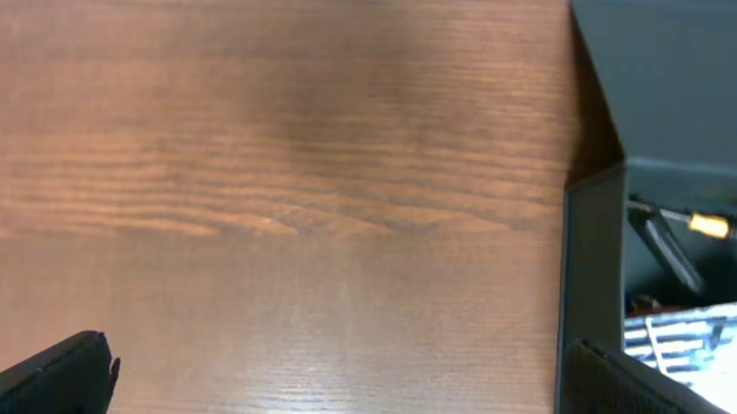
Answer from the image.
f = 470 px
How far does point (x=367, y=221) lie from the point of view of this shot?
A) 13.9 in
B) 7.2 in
A) 13.9 in
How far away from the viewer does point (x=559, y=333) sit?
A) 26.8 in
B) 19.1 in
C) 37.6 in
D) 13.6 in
D) 13.6 in
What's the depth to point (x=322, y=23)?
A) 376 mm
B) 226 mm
A) 376 mm
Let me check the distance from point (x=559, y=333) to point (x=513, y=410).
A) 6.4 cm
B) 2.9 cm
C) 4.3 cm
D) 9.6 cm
A) 6.4 cm
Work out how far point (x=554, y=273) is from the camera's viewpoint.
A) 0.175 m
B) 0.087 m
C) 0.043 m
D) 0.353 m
D) 0.353 m
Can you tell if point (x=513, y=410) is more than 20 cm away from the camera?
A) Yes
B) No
A) Yes
